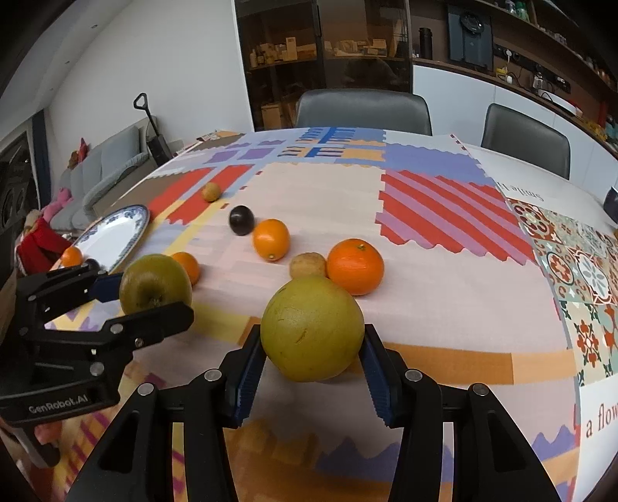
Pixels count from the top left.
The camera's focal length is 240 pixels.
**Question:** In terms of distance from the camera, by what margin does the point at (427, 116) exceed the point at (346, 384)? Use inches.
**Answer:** 14.4

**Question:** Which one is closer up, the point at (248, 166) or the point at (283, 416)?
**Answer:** point at (283, 416)

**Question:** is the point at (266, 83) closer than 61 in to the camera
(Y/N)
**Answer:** Y.

